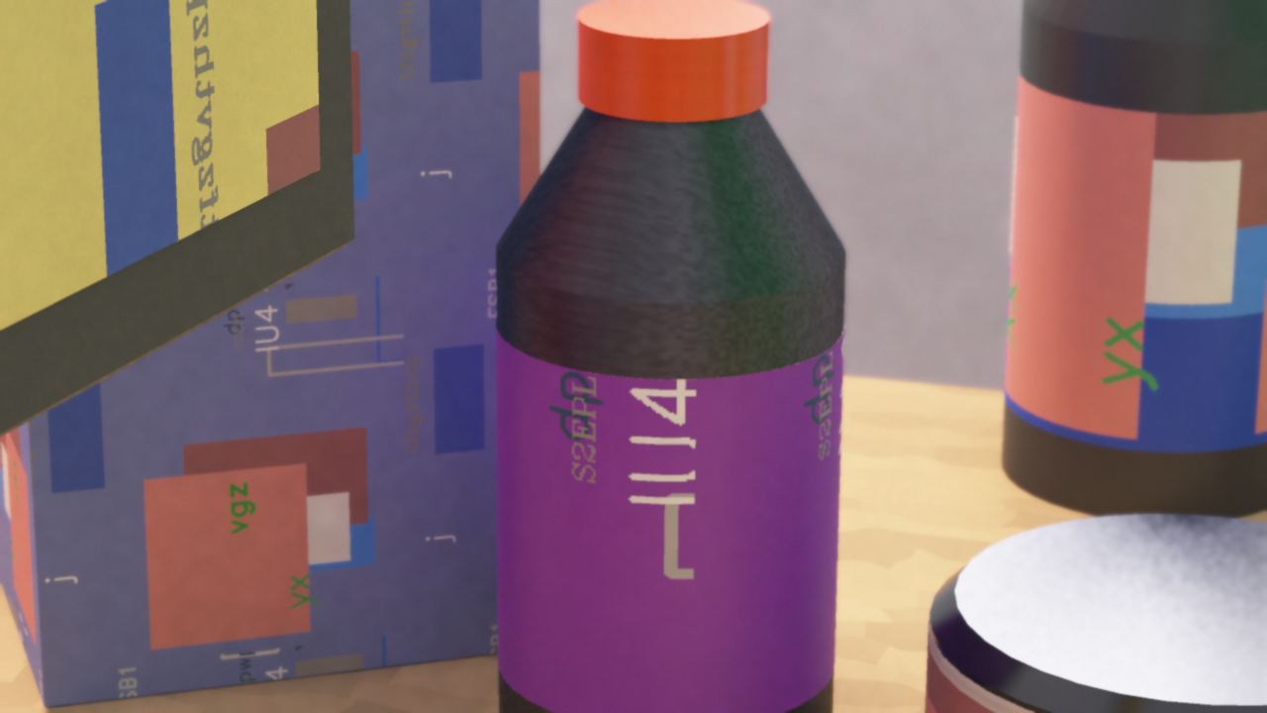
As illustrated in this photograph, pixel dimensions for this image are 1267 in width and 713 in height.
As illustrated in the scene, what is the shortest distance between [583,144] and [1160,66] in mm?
154

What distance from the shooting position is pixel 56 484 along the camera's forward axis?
558 millimetres

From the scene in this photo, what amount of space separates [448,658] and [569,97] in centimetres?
54.3

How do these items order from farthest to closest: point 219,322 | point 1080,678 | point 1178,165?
point 1178,165 > point 219,322 > point 1080,678

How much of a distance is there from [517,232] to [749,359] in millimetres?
43

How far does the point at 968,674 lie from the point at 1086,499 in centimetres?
15.3

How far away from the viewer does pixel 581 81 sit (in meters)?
0.520

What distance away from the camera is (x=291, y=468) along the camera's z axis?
0.570 meters

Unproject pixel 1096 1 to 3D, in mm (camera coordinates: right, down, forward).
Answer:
(88, -67, 634)

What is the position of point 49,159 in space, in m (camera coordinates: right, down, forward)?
(-0.059, -0.020, 0.338)

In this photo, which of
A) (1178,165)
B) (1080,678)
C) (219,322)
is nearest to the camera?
(1080,678)

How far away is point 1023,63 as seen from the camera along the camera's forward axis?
65.4cm

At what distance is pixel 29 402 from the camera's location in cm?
34.2

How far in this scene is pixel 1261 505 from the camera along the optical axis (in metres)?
0.662

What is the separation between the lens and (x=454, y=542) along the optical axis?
0.584 m

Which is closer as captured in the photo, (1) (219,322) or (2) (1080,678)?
(2) (1080,678)

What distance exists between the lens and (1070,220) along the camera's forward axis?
646 millimetres

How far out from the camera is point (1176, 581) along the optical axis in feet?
1.762

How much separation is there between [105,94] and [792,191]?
19.2 centimetres

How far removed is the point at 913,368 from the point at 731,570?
0.595m

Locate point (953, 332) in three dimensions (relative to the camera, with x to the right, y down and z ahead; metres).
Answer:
(0.106, -0.008, 1.104)

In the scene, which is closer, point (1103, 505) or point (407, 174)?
point (407, 174)

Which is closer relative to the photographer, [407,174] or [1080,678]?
[1080,678]
